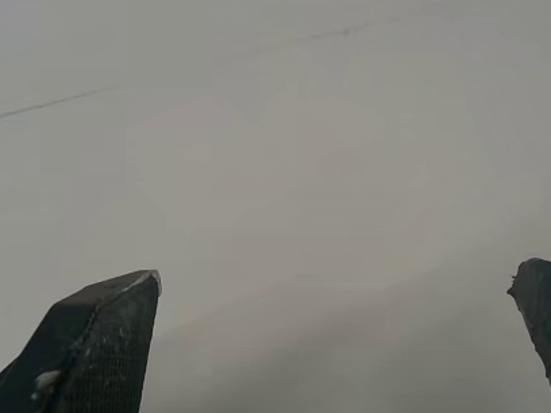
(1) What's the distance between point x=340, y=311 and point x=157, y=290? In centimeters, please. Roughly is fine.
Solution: 6 centimeters
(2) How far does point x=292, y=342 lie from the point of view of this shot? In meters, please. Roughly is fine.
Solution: 0.14 meters
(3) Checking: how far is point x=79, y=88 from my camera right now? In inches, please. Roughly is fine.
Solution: 9 inches
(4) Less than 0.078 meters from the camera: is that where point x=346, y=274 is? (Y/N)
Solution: N
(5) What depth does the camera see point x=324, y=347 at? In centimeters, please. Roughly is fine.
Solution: 14 centimeters
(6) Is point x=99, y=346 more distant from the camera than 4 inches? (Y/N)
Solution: N
